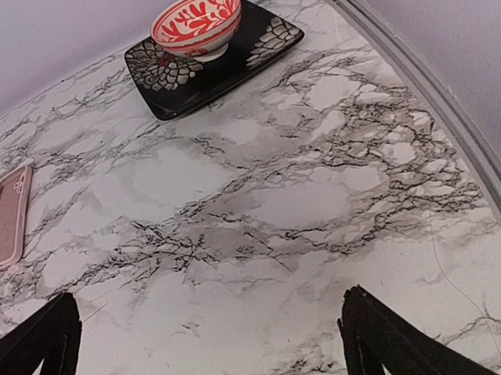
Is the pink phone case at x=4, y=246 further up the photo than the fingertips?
Yes.
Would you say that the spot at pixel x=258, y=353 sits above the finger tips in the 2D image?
No.
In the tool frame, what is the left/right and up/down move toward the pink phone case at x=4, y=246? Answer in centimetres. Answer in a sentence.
Go 26.1 centimetres to the left and 15.9 centimetres down.
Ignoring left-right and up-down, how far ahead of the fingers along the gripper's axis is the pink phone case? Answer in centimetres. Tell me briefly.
18.4 centimetres in the pointing direction.
